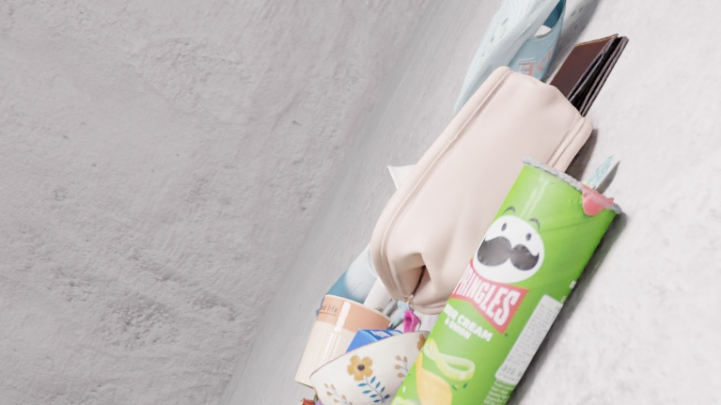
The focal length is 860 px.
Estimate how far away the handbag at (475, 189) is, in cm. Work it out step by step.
Endpoints: (557, 88), (383, 284)
Real size ≈ 22.2 cm
Apparent size = √((557 − 383)² + (284 − 88)²) = 262 px
Distance from the camera = focal length × real size / apparent size = 860 × 22.2 / 262 = 72.9 cm
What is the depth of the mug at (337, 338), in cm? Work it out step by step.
Endpoints: (342, 298), (309, 386)
Real size ≈ 11.1 cm
Apparent size = √((342 − 309)² + (386 − 298)²) = 94 px
Distance from the camera = focal length × real size / apparent size = 860 × 11.1 / 94 = 101.6 cm
